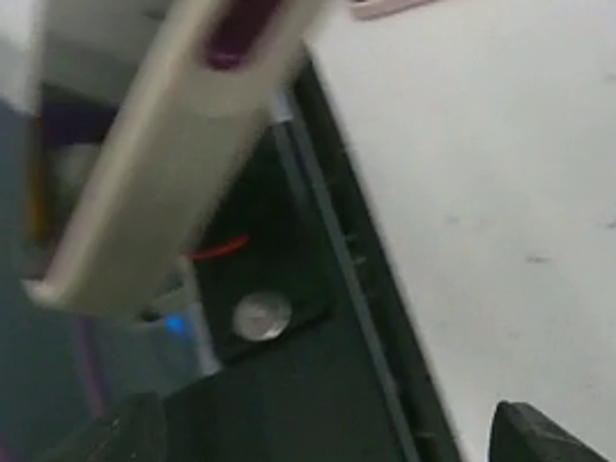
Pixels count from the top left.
A string stretched from the spot at pixel <233, 65> to the spot at pixel <212, 453> would measure 393 millimeters.
Looking at the spot at pixel <350, 37> and the spot at pixel <520, 389>, the one further back is the spot at pixel <350, 37>.
Depth comparison of the spot at pixel <364, 302> and the spot at pixel <253, 19>: the farther is the spot at pixel <364, 302>.
The spot at pixel <132, 421> has a depth from the camera of 131 millimeters.
The z-distance from the camera to the spot at pixel <212, 453> is 454 millimeters.
The spot at pixel <233, 65> has a depth from the camera of 85 millimeters.
